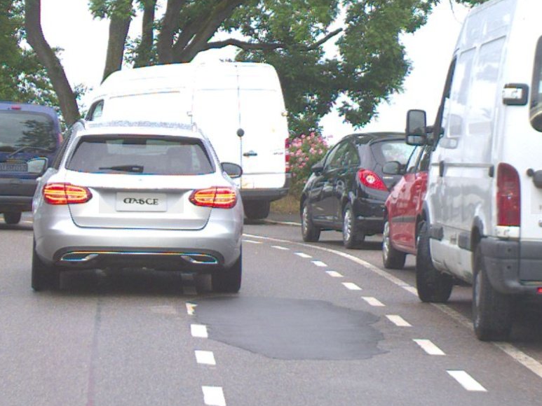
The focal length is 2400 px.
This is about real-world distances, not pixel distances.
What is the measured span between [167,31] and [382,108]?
5789mm

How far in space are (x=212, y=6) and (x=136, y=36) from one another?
1951 mm

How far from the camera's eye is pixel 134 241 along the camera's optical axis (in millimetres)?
19075

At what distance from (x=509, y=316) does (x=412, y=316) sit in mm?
2083

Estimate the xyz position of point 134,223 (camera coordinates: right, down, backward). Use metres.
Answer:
(-1.09, 0.17, -19.11)

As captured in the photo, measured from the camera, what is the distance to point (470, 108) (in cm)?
1866

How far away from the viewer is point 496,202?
53.6ft

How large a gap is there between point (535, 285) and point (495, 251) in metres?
1.14

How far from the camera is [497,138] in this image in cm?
1647

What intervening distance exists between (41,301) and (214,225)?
150cm

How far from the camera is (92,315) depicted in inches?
692

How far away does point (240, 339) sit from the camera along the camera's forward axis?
52.7ft

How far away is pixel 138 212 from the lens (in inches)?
752

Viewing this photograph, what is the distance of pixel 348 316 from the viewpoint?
18.0 metres

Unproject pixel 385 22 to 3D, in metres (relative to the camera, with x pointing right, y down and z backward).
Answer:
(2.10, -3.29, -43.90)

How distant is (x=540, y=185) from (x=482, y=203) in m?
1.60

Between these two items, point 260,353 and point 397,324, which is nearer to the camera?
point 260,353

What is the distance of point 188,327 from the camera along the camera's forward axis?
1671 cm

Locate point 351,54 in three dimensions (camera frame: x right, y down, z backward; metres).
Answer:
(1.77, -3.23, -52.77)
